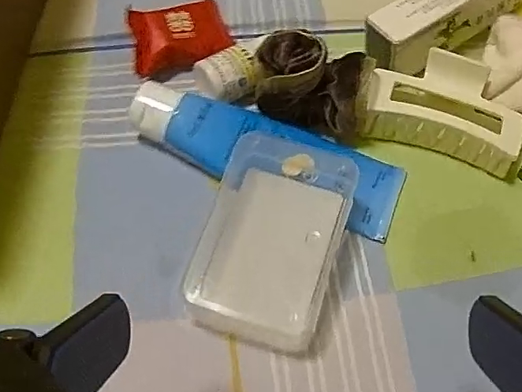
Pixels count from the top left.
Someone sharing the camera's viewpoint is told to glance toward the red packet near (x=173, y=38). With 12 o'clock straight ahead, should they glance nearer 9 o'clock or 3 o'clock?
9 o'clock
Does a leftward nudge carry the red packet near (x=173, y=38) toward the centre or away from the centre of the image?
Away from the centre
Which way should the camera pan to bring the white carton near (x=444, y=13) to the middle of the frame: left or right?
Right
